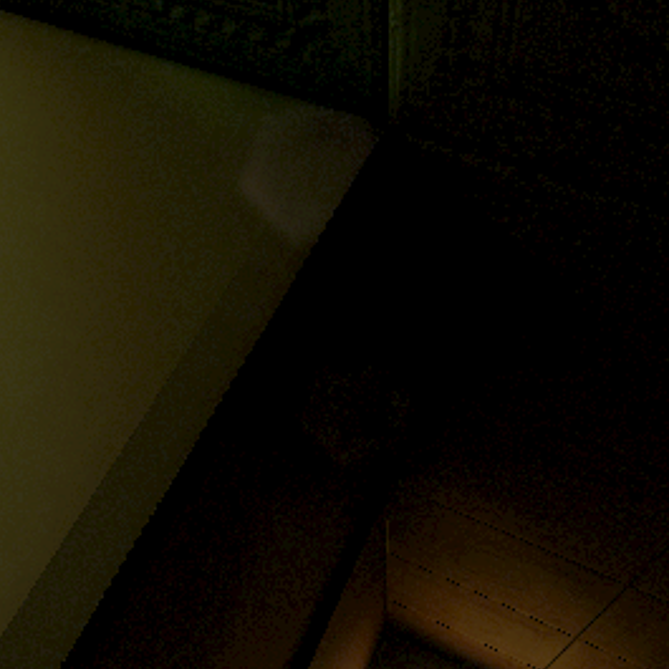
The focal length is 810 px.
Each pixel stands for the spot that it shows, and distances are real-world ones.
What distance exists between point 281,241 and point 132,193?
33 cm

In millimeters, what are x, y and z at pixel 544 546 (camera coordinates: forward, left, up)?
(3149, -811, -815)

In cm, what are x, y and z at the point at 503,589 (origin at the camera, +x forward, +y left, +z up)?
(383, -80, -119)

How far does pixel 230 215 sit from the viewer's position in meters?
1.53

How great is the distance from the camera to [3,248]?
5.00ft

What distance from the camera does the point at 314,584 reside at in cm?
268

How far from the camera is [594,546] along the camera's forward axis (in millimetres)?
2925

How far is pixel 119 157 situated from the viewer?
163cm

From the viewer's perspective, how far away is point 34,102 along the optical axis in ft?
5.66

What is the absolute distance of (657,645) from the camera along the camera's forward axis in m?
3.49

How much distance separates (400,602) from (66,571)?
4.07 metres

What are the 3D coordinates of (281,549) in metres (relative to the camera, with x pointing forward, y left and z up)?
(2.09, 0.14, -0.55)

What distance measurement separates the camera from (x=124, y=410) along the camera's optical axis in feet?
4.38

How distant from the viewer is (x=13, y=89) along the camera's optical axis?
175 cm

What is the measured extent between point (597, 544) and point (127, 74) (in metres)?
2.23

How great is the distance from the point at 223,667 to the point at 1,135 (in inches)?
52.1
